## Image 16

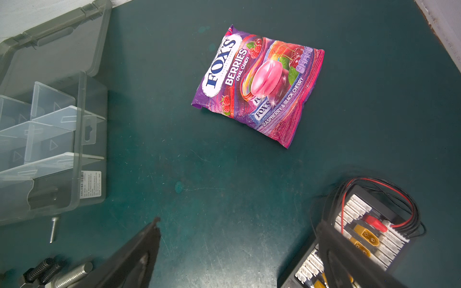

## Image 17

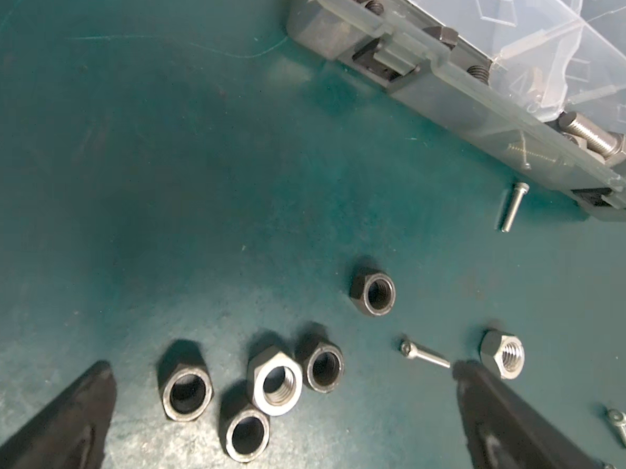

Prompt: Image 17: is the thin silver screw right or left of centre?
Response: Right.

